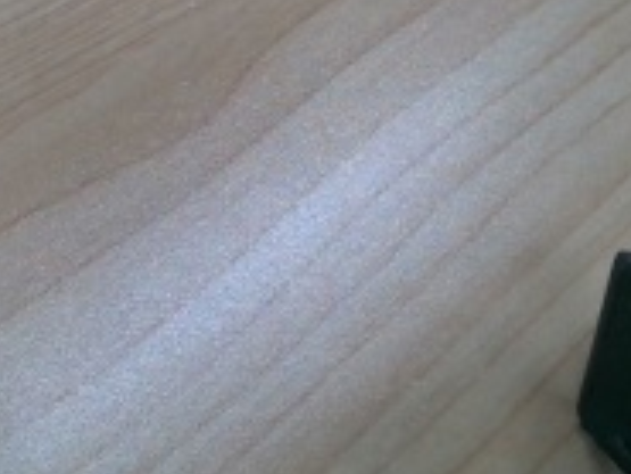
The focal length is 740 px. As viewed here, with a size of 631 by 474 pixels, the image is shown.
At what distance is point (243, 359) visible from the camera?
10.0cm

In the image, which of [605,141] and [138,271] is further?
[605,141]

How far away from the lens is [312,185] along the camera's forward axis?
0.372 feet

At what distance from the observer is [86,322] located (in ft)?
0.320

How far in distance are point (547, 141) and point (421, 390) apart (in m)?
0.047

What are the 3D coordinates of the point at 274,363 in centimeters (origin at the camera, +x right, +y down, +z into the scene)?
(-0.6, 1.7, 10.0)

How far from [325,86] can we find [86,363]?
0.058 meters

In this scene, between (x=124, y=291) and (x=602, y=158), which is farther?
(x=602, y=158)

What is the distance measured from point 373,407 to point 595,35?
76 millimetres

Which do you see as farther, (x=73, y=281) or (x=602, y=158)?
(x=602, y=158)

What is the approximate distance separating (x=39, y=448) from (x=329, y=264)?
0.048 meters

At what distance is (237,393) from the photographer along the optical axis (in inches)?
3.83

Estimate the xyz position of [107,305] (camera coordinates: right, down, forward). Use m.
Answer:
(-0.029, 0.009, 0.099)

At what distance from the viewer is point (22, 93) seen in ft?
0.366

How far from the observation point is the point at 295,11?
5.03 inches

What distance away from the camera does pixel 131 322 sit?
0.099 meters

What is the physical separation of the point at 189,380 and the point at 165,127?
0.040 metres

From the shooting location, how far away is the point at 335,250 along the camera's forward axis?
4.31 inches

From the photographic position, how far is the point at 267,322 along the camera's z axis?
0.103 metres

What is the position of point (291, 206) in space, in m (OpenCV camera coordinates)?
(-0.004, -0.004, 0.111)
